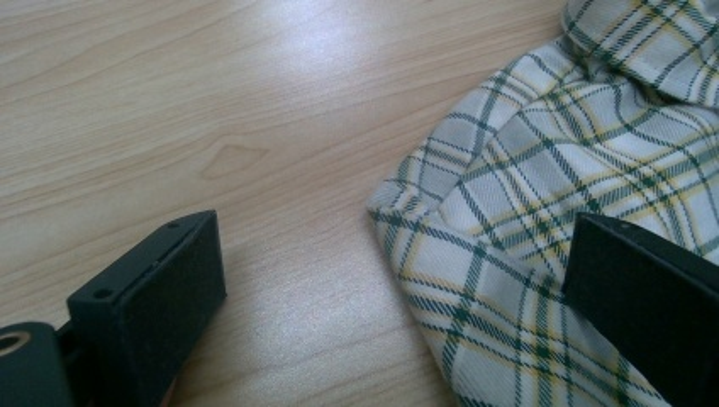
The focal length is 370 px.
- the spot at pixel (512, 195) or the spot at pixel (516, 377) farther away: the spot at pixel (512, 195)
- est. distance the spot at pixel (516, 377) to the spot at pixel (714, 229): 7.8 centimeters
- the spot at pixel (78, 175) distance to camera: 11.5 centimeters
- camera range to the spot at pixel (682, 233): 10.5 centimeters
